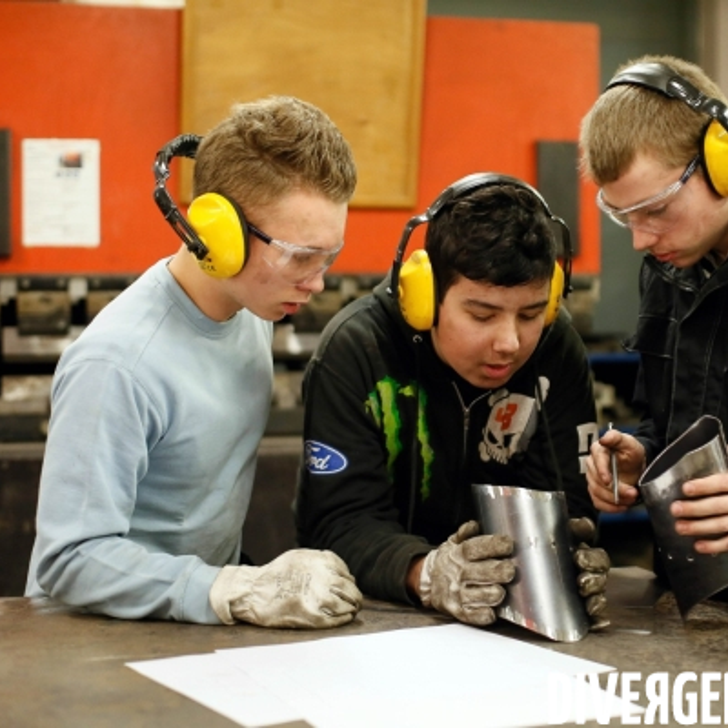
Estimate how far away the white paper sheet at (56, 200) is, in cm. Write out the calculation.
Edges: (61, 138), (61, 247)
Actual span ≈ 34.8 cm
Span in pixels = 247 − 138 = 109 px
Focal length ≈ 1130 px
Depth = focal length × actual span / span in pixels = 1130 × 34.8 / 109 = 360.8 cm
